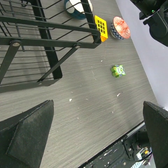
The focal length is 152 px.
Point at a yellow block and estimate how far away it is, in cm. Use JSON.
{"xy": [101, 25], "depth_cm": 65.9}
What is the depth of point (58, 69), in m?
0.422
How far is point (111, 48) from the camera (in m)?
0.713
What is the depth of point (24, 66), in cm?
42.0
